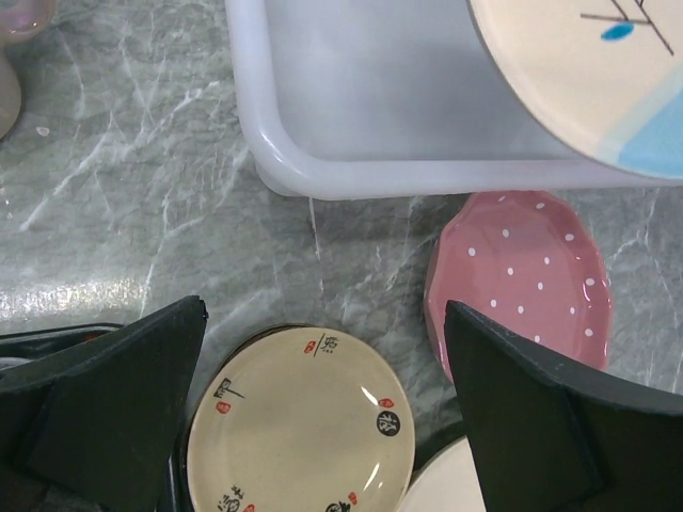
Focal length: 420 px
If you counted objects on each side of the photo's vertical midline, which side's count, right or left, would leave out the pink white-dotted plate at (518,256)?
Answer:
Left.
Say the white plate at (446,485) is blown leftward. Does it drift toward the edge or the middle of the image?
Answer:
The middle.
